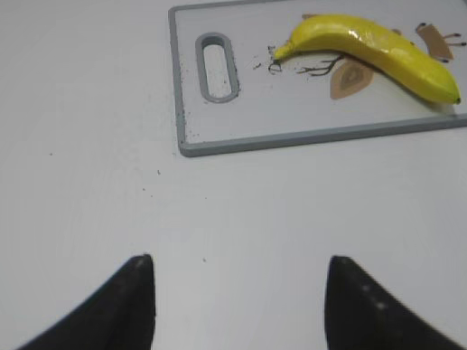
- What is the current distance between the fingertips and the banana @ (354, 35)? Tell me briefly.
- roughly 15.7 inches
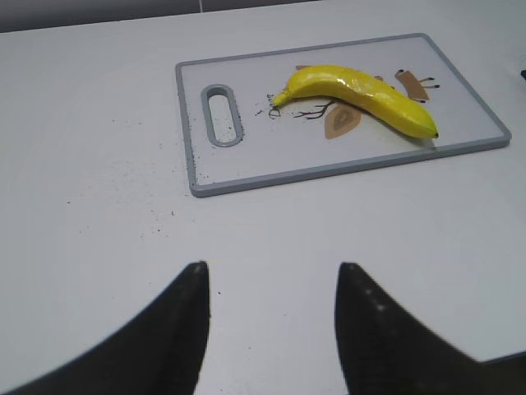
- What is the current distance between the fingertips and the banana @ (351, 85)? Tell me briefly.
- roughly 15.2 inches
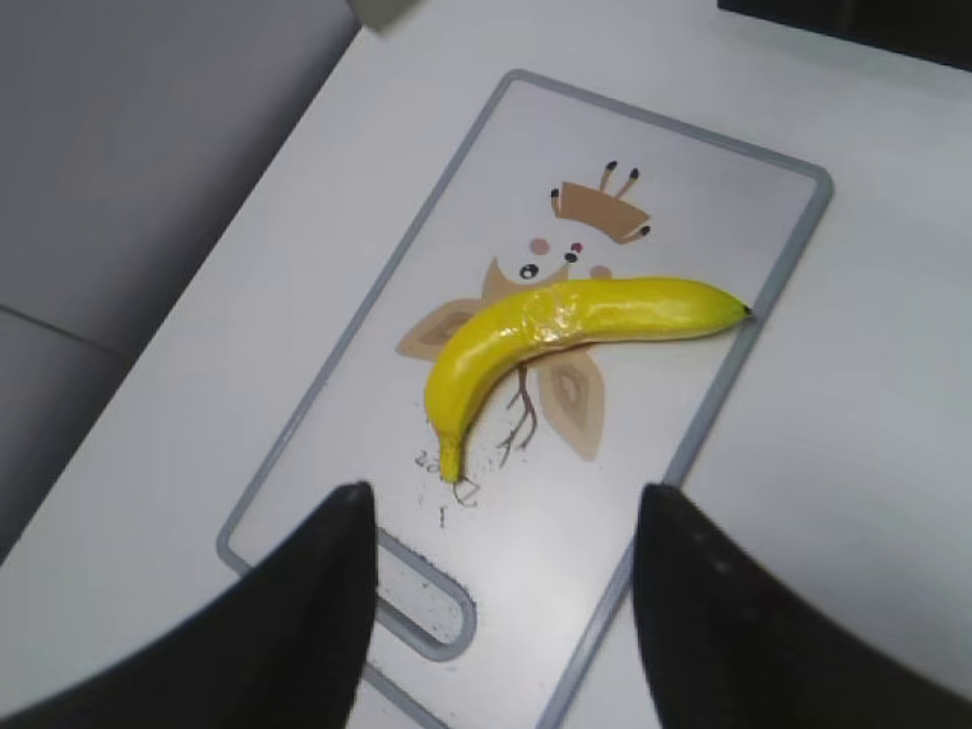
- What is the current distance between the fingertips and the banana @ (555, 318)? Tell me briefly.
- roughly 11.1 inches
